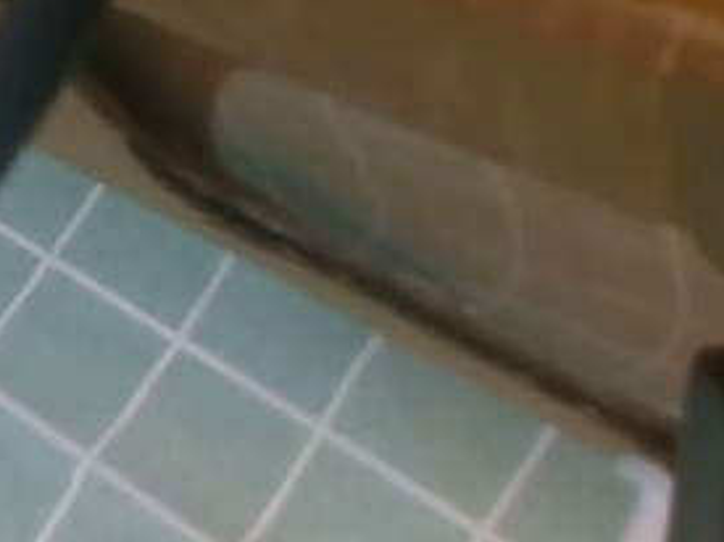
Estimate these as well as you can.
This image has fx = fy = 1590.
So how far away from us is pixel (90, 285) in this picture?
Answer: The camera is 16.6 inches from pixel (90, 285).
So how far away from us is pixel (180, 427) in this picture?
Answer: The camera is 15.8 inches from pixel (180, 427).
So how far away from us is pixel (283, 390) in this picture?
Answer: The camera is 15.7 inches from pixel (283, 390).
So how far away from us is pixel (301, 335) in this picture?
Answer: The camera is 15.9 inches from pixel (301, 335).
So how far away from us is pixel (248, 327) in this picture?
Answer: The camera is 16.0 inches from pixel (248, 327).
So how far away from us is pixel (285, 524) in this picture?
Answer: The camera is 15.2 inches from pixel (285, 524).
